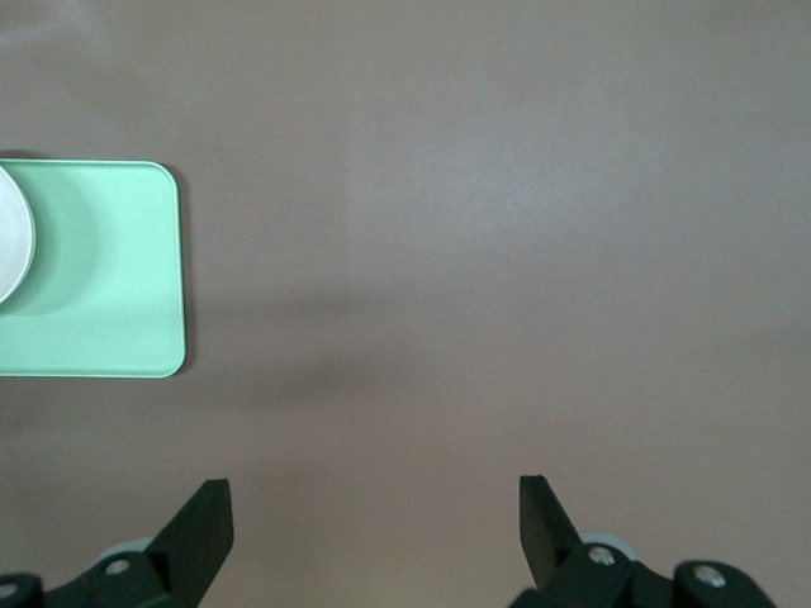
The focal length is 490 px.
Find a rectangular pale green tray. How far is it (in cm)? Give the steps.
Location: (96, 304)
Opposite edges: (92, 161), (92, 375)
Size in pixels = 375 - 161 = 214 px
Physical size: about 26.7 cm
Depth = focal length * physical size / size in pixels = 490 * 26.7 / 214 = 61.1 cm
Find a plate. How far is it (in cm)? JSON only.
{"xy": [18, 240], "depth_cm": 59.7}
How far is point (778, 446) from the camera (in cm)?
63.6
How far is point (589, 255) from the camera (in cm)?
60.2
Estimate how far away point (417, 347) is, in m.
0.620
